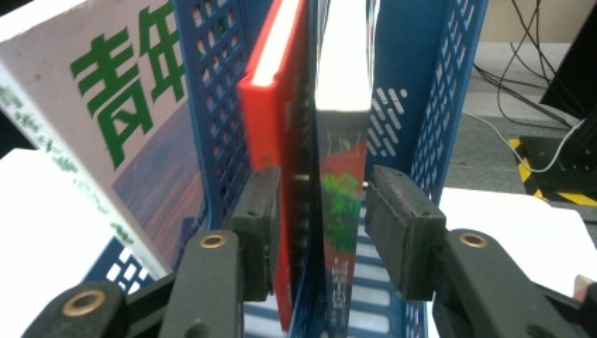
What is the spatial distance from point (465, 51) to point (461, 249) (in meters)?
0.139

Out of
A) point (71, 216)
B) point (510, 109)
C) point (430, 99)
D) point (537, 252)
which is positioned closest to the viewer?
point (430, 99)

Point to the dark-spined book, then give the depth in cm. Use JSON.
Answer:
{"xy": [345, 204], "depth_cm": 10.2}

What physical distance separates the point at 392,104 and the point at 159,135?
0.210 metres

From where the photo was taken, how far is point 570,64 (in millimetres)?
1065

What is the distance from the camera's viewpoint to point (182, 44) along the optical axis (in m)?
0.189

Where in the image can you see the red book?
(272, 92)

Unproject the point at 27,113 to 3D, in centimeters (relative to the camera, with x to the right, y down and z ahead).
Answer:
(-10.2, -2.1, 11.5)

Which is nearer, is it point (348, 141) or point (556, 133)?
point (348, 141)

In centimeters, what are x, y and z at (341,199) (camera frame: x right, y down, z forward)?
(1.4, 1.0, 9.9)

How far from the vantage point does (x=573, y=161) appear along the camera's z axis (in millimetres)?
1155

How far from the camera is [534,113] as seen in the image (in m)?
1.458

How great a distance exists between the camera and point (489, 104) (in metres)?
1.522

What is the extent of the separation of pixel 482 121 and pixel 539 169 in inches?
13.71

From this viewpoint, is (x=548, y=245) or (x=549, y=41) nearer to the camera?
(x=548, y=245)

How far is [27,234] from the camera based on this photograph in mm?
380

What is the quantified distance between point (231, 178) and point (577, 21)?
1.542 metres

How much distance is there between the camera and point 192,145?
0.713ft

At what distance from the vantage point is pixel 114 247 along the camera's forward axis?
25.8 cm
